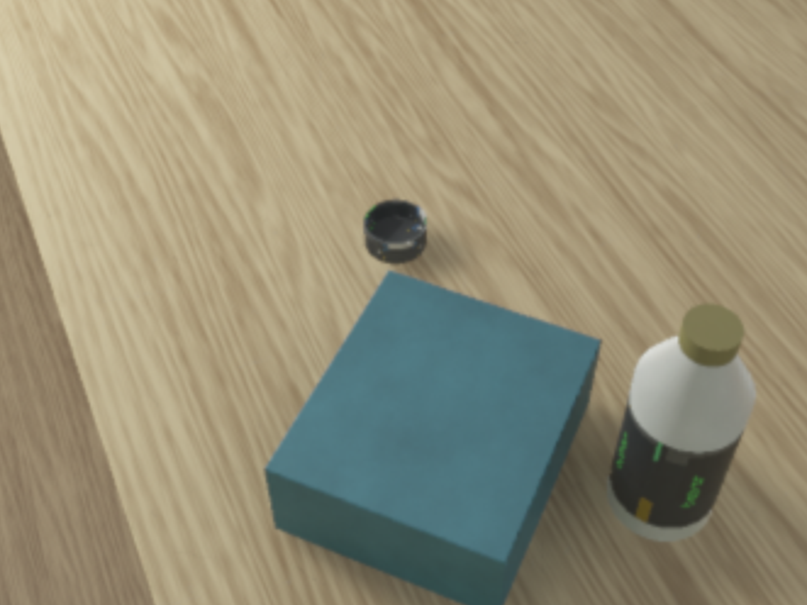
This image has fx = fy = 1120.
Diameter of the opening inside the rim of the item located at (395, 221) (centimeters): 4
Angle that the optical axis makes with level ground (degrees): 49
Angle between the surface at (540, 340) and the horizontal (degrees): 0
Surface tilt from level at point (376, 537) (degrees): 90
